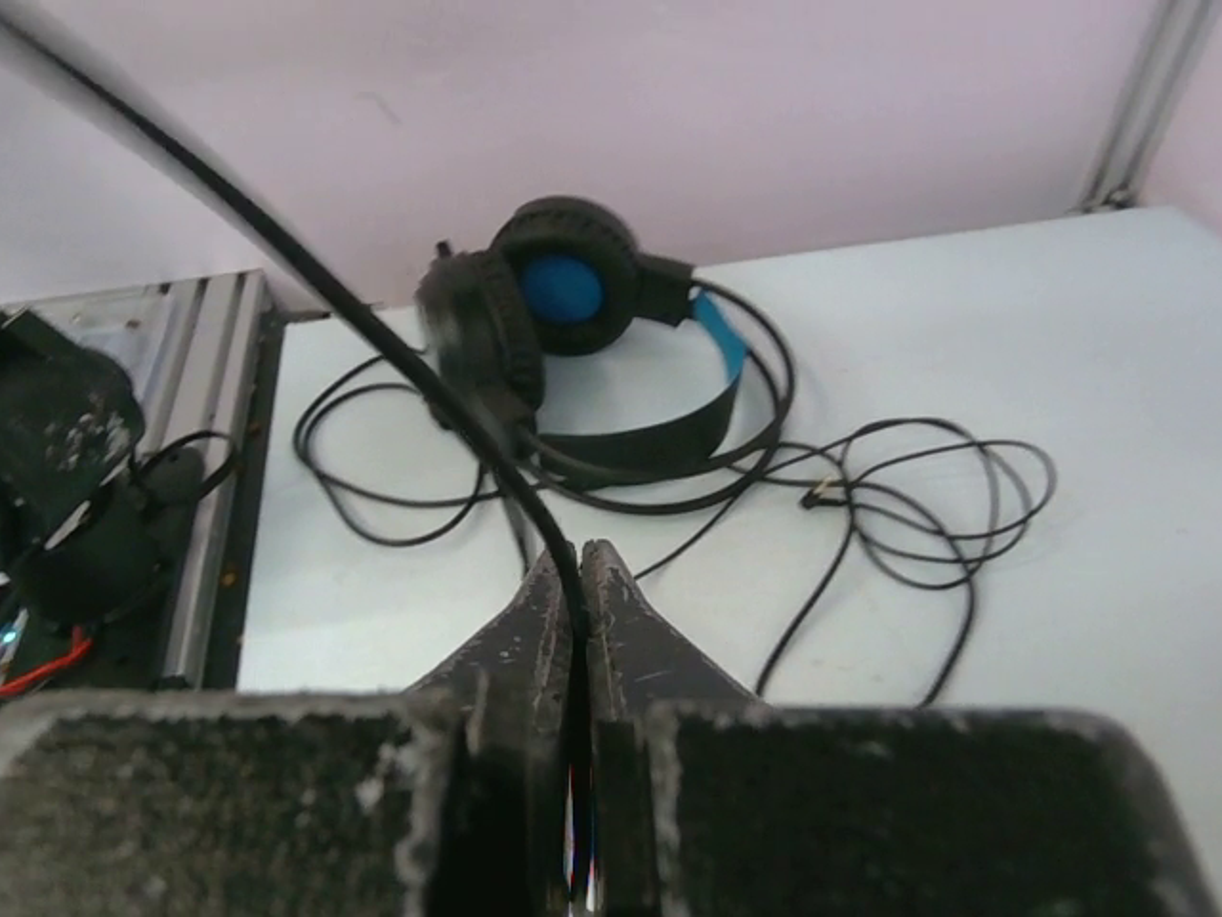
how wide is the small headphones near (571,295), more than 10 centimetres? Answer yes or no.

yes

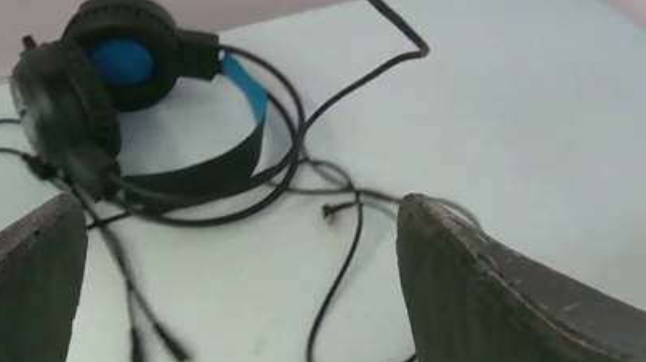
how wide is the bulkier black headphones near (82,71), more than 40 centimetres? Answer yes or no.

no

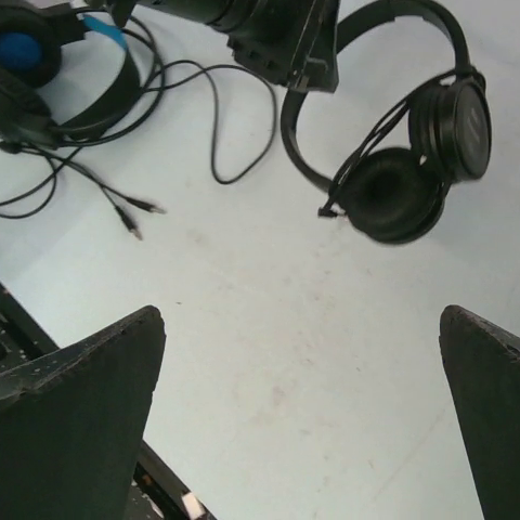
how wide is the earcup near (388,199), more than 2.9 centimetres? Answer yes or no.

yes

